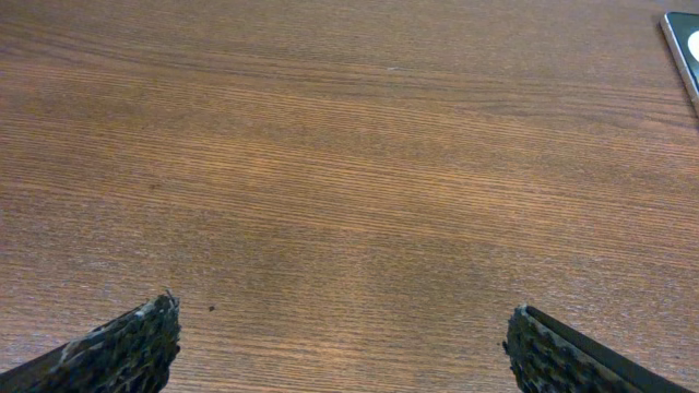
Q1. Operator check: the phone at (678, 23) left or right of TCP?
A1. right

Q2. To have my jaws aim straight at the phone at (678, 23), which way in my camera view: up or down?
A2. up

Q3. What distance along the pointing axis separates the jaws from the phone at (678, 23) (centimeters)? Digits only.
A3. 26

